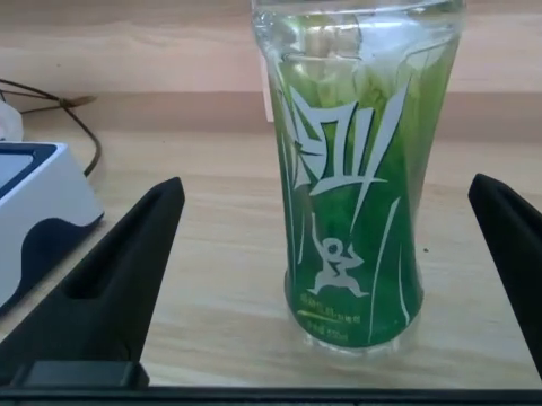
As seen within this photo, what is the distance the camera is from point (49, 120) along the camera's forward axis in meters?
0.531

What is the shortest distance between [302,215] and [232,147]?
26.9 cm

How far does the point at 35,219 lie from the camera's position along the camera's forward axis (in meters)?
0.250

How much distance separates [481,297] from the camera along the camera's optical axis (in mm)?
198

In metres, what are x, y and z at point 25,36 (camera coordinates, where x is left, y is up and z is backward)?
(0.365, 0.249, -0.588)

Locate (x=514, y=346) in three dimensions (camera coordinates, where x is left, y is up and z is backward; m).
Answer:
(-0.119, -0.071, -0.172)

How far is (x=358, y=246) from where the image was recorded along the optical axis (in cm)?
13.2

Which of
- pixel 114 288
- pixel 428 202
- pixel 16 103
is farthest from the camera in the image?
pixel 16 103

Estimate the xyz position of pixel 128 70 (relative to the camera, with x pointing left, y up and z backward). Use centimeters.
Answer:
(20.8, 19.5, -56.7)

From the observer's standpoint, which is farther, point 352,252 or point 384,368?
point 384,368

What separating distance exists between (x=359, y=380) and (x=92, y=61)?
0.588 metres

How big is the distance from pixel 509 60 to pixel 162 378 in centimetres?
44.0

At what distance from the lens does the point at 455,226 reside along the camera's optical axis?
24.5 centimetres

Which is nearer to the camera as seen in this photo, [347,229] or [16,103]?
[347,229]

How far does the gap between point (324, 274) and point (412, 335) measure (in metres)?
0.077

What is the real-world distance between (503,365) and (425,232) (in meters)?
0.097

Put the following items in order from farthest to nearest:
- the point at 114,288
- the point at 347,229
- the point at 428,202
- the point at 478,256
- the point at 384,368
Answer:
the point at 428,202 > the point at 478,256 > the point at 384,368 > the point at 347,229 > the point at 114,288

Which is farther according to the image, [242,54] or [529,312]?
[242,54]

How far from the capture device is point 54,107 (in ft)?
1.856

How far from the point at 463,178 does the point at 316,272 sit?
0.203 metres

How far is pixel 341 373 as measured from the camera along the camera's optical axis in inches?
6.95

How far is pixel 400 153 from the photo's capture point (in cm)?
11.3

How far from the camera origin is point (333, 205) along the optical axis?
0.124m
